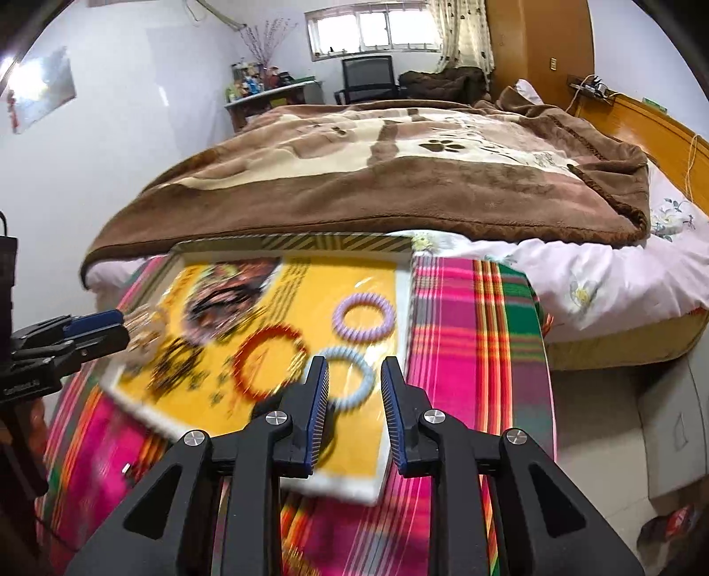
Comparing how far pixel (221, 416) and pixel (363, 87) are from the camera, the nearer is pixel (221, 416).
Seen from the camera, pixel (169, 341) lies at a depth of two hundred forty-nine millimetres.
Pixel (436, 458) lies at roughly sixty-three millimetres from the camera.
For pixel (273, 286) versus pixel (372, 391), the deeper object is pixel (273, 286).
The photo places pixel (280, 370) at a depth of two hundred fifteen millimetres.
Between pixel (169, 341) and pixel (280, 370), the distance is one hundred forty-six millimetres.
